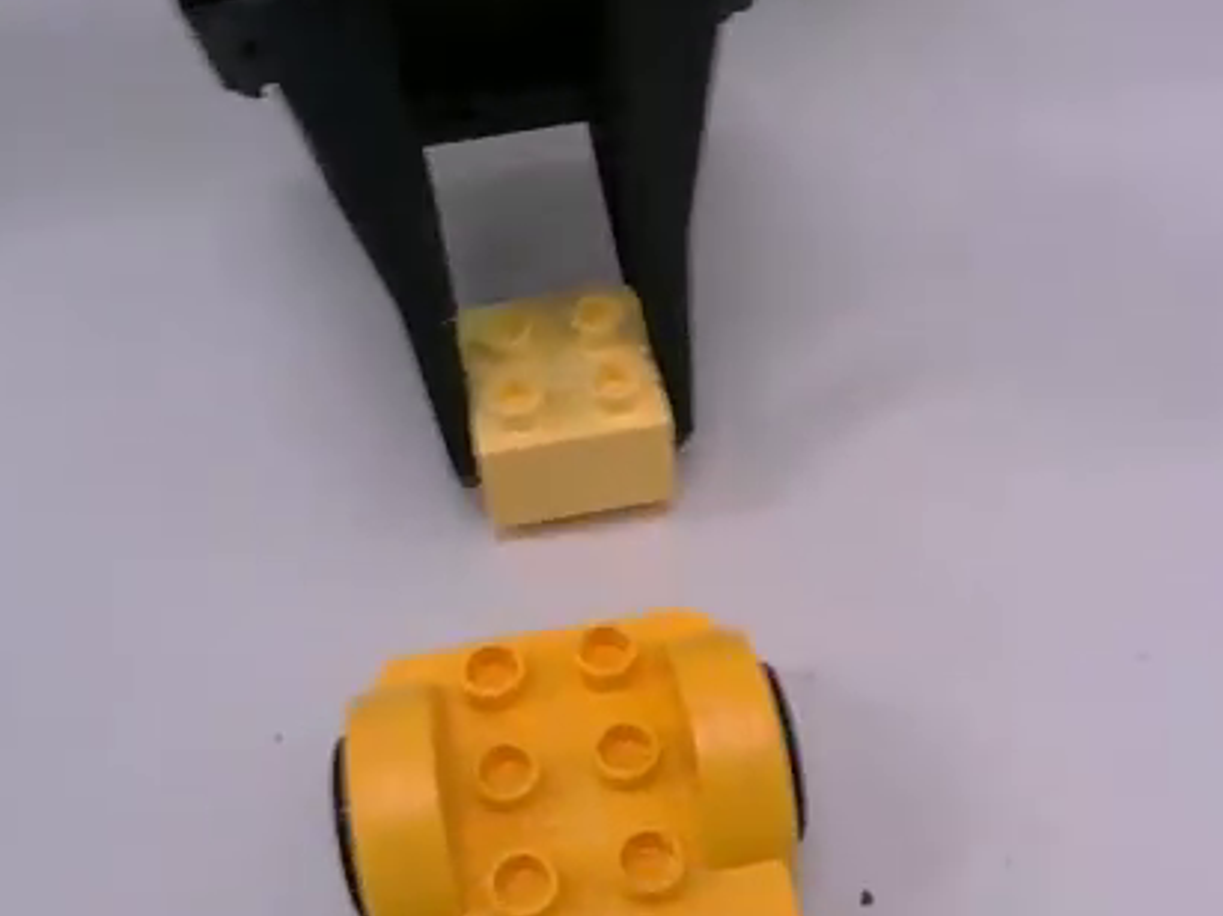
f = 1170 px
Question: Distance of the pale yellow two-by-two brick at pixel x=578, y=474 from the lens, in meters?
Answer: It's about 0.197 meters away.

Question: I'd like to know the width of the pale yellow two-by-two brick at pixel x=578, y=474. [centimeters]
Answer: Just about 3.3 centimeters.

